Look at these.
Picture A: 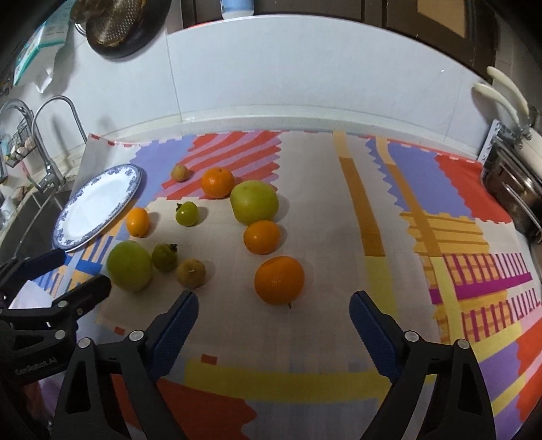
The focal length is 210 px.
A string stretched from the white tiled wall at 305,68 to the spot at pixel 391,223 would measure 29.7 centimeters.
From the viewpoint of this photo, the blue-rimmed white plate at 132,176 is 30.1 centimeters away.
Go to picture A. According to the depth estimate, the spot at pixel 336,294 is 17.7 centimeters from the camera.
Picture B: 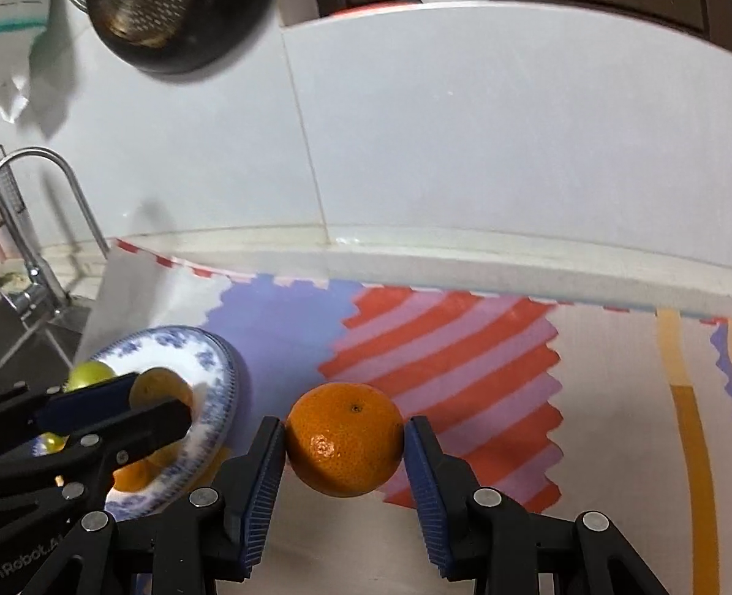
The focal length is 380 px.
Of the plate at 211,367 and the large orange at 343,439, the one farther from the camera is the plate.
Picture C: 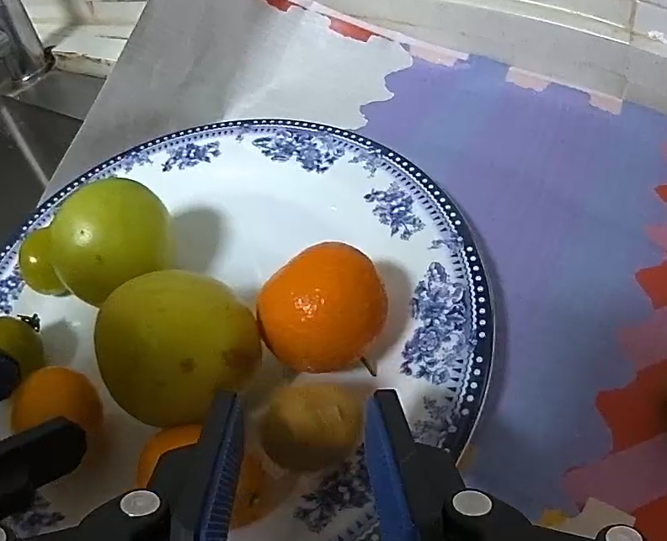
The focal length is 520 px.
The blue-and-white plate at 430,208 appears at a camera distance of 19.5 centimeters.
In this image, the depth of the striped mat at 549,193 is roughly 20.7 centimeters.
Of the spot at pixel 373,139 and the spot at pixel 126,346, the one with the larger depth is the spot at pixel 373,139.
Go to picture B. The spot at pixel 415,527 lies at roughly 17.9 centimeters from the camera.
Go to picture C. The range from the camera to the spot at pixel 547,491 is 13.5 centimeters.
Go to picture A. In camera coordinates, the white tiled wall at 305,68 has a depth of 28.1 centimeters.
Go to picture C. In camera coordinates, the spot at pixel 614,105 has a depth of 22.5 centimeters.
